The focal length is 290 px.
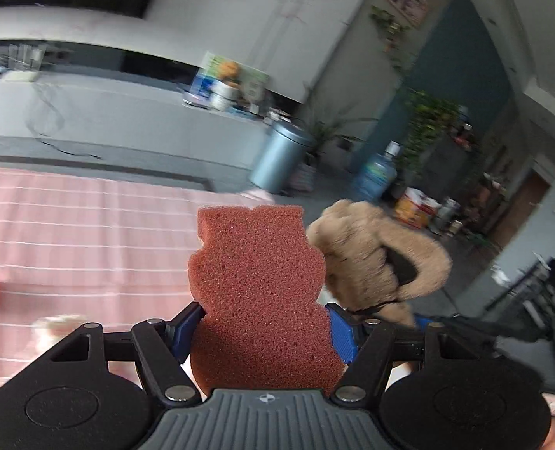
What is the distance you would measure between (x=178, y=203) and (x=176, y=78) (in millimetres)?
1304

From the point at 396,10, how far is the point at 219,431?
8.131ft

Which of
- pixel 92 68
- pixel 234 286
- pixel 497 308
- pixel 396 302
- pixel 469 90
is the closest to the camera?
pixel 234 286

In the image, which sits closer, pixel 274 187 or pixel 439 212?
pixel 274 187

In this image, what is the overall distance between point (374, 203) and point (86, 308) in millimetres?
2556

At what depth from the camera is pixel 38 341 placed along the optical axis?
222 mm

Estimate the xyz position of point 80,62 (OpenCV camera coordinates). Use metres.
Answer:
(-1.059, -0.917, 1.125)

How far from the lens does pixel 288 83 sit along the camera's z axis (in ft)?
5.87

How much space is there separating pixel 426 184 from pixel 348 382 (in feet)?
10.24

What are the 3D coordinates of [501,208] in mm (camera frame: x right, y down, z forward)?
(4241, -374, 4290)

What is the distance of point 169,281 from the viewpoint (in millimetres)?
394

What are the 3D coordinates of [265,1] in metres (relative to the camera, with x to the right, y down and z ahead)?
(-0.054, -1.318, 1.325)

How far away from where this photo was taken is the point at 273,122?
161.9 centimetres

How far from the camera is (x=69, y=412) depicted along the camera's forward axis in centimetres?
4.2

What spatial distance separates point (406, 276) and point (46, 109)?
158.6 cm

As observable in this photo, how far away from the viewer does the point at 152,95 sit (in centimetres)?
131.6

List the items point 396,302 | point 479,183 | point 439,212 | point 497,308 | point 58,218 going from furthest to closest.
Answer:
point 479,183 → point 439,212 → point 497,308 → point 58,218 → point 396,302

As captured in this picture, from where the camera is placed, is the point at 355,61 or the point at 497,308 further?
the point at 497,308

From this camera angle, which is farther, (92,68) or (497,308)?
(497,308)

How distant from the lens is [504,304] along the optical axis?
218.1 cm

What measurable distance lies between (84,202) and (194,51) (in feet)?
4.50

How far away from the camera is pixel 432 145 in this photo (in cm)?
235.3

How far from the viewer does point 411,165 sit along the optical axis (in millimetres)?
2532
